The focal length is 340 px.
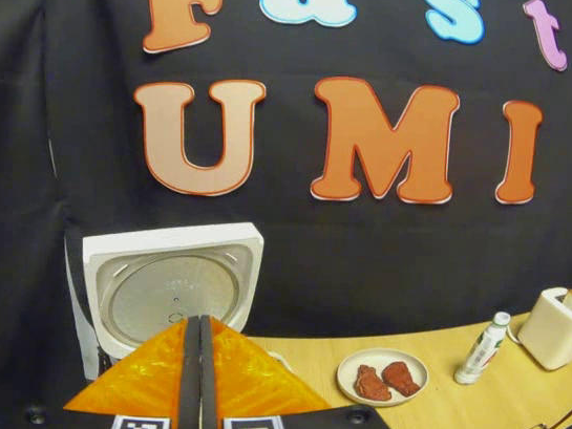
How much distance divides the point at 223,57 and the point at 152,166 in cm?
34.1

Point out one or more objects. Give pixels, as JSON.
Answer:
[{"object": "white rice cooker", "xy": [101, 327]}]

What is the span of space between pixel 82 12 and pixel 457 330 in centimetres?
141.1

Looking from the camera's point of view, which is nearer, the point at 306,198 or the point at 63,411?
the point at 63,411

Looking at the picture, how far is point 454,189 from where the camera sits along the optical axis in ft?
2.491

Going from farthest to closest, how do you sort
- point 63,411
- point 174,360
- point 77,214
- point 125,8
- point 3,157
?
point 77,214
point 125,8
point 3,157
point 174,360
point 63,411

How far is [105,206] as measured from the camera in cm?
78.3

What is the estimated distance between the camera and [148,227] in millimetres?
810

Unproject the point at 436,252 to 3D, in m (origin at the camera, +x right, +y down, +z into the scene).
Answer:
(0.393, 0.116, 0.805)

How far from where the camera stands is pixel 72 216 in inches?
30.58

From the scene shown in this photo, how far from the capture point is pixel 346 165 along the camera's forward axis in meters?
0.741

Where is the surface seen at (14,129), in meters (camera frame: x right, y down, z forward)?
(-0.638, -0.223, 0.580)

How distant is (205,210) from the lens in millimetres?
780

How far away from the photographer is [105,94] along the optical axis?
0.703 meters

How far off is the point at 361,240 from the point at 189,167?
0.454 meters

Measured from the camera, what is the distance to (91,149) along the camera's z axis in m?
0.730

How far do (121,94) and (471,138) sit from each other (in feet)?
2.896

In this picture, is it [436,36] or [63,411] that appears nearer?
[63,411]
